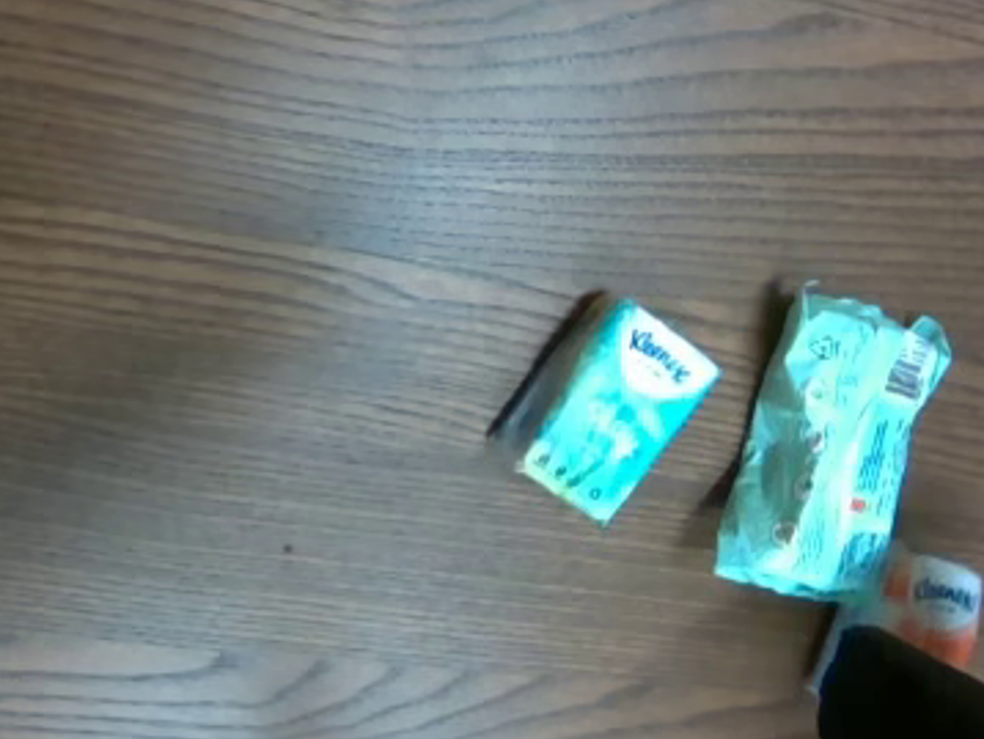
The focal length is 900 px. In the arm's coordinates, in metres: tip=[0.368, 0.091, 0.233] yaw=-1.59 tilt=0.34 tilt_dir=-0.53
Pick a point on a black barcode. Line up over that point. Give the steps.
Black barcode: at (905, 372)
Going straight down, the gripper lands at: (286, 329)
Gap right in the image: about 0.239 m
Gap up in the image: about -0.017 m
Image right, in the arm's axes = (cos(yaw), sin(yaw)) = (cos(-1.59), sin(-1.59)) = (-0.019, -1.000)
Image up, in the arm's axes = (-sin(yaw), cos(yaw)) = (1.000, -0.019)
Move = gap right * image right + gap up * image up = 0.239 * (-0.019, -1.000) + (-0.017) * (1.000, -0.019) = (-0.022, -0.239) m
Target = tip + move = (0.368, 0.091) + (-0.022, -0.239) = (0.346, -0.148) m
Distance to move = sqrt((-0.022)^2 + (-0.239)^2) = 0.240 m
Already lined up (within 0.02 m)? 0.240 >= 0.02, so no
